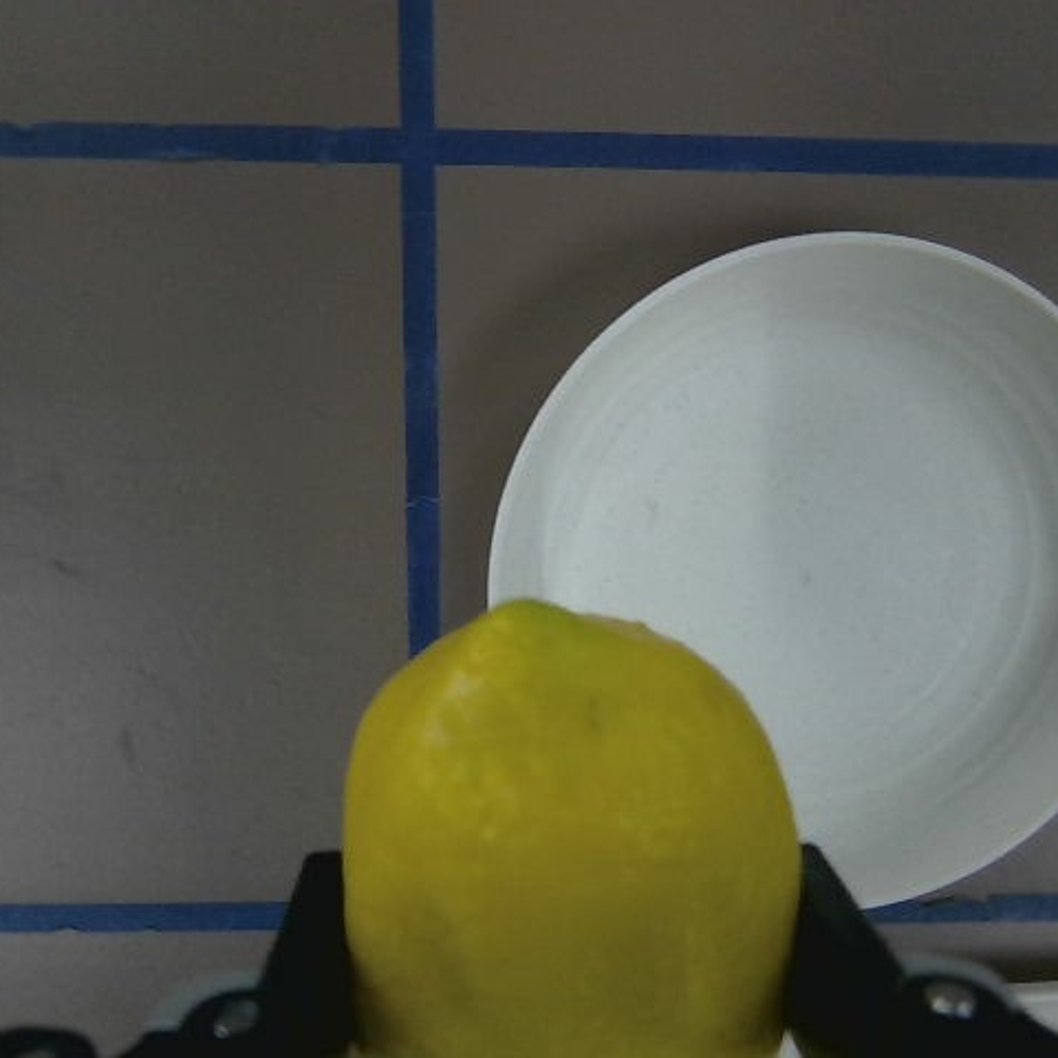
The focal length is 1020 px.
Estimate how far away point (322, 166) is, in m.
0.29
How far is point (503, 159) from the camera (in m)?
0.30
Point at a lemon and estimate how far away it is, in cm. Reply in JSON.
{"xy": [574, 858], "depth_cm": 12.4}
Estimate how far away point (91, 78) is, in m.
0.29
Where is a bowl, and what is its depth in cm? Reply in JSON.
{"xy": [843, 461], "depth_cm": 31.2}
